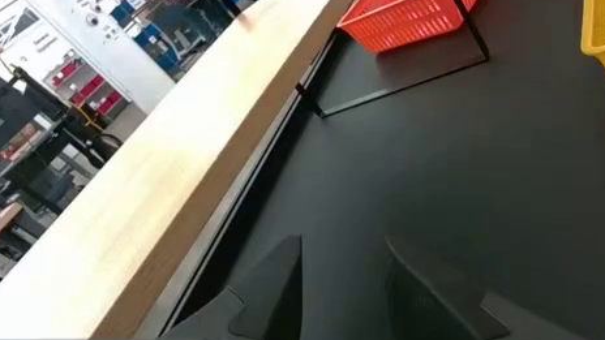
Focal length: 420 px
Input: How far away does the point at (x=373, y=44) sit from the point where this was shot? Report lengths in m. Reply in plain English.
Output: From the viewpoint of this photo, the point at (x=373, y=44) is 0.608 m away.
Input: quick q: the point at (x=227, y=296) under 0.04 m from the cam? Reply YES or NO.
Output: NO
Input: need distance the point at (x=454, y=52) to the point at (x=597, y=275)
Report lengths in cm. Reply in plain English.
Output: Straight-line distance, the point at (x=454, y=52) to the point at (x=597, y=275): 32.3 cm.
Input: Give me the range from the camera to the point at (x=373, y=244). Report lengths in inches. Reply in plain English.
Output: The depth of the point at (x=373, y=244) is 13.8 in.
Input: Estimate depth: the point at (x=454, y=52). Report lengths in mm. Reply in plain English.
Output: The point at (x=454, y=52) is at a depth of 482 mm.
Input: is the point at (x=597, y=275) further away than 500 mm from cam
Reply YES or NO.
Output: NO
